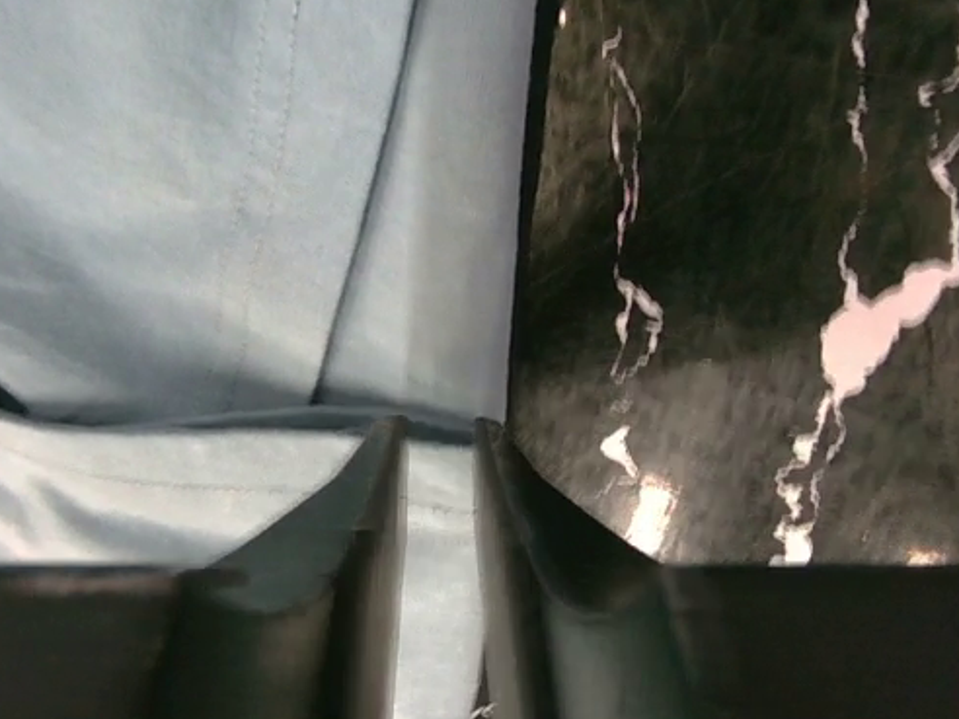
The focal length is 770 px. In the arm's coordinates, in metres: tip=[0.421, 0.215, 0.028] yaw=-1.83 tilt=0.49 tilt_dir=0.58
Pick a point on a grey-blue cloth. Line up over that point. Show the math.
Grey-blue cloth: at (168, 127)
Where the gripper would land: (459, 400)
Error right in the picture ≈ -0.057 m
Error up in the picture ≈ 0.053 m
Picture right, in the arm's axes = (cos(yaw), sin(yaw)) = (cos(-1.83), sin(-1.83)) = (-0.256, -0.967)
Picture up, in the arm's axes = (-sin(yaw), cos(yaw)) = (0.967, -0.256)
Move = error right · picture right + error up · picture up = -0.057 · (-0.256, -0.967) + 0.053 · (0.967, -0.256) = (0.066, 0.042) m
Target = tip + move = (0.421, 0.215) + (0.066, 0.042) = (0.487, 0.257) m
Length of the move = √(0.066² + 0.042²) = 0.078 m
Lined up before the move (within 0.02 m)? 0.078 ≥ 0.02, so no
